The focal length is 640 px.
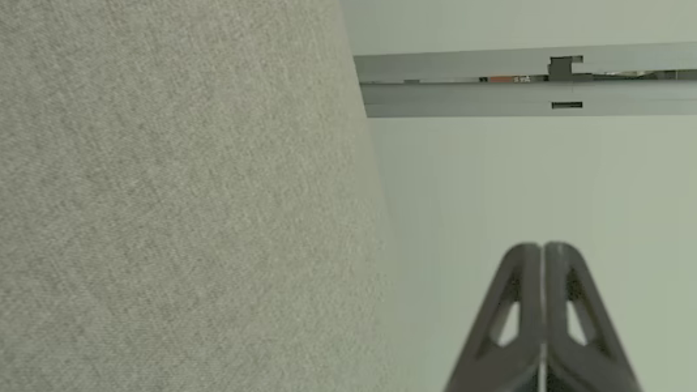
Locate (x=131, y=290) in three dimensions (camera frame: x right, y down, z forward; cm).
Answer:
(-6.1, 2.8, 20.5)

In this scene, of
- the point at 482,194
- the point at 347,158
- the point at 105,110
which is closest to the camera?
the point at 105,110

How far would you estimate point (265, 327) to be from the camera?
270 millimetres

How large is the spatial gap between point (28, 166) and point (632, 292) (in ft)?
2.38

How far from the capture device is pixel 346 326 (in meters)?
0.35

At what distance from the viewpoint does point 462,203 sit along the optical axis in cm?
76.6

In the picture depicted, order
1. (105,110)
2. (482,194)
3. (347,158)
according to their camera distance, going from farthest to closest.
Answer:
1. (482,194)
2. (347,158)
3. (105,110)

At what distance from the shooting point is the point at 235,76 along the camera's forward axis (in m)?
0.26

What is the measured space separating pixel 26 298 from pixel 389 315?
0.899 ft

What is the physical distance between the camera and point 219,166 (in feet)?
0.81

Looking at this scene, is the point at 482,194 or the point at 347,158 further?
the point at 482,194

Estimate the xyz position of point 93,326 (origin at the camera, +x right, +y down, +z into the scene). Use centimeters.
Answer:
(-6.7, 3.6, 19.2)

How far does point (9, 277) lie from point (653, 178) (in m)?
0.65

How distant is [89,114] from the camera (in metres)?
0.20

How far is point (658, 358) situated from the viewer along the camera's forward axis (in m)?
0.78

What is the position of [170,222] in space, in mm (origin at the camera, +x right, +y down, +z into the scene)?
(-54, 9, 221)

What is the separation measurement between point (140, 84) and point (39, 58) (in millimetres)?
35

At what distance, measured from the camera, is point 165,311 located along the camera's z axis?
21.7cm

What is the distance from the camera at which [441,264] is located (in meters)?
0.82

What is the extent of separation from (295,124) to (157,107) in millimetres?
94

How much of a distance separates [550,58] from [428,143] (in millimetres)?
173

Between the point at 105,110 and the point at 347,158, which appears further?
the point at 347,158
